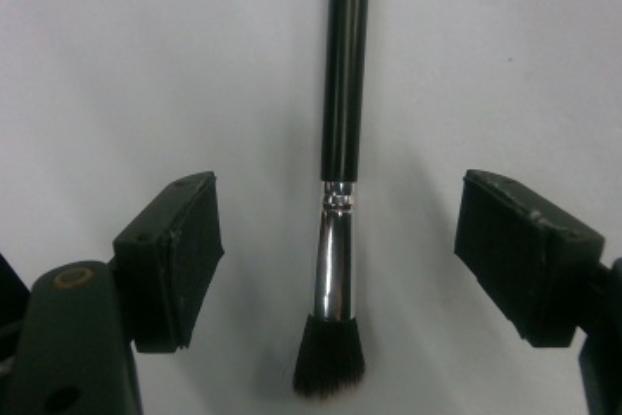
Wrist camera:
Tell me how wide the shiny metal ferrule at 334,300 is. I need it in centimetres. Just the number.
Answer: 1.1
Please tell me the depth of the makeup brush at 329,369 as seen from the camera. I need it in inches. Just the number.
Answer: 4.8
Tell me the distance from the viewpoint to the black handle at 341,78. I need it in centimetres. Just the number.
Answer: 11.1
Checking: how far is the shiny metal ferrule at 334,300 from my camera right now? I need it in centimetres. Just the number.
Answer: 12.1
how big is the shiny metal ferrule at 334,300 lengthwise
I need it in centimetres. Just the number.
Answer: 4.4
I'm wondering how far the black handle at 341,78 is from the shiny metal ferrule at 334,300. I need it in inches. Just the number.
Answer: 2.7
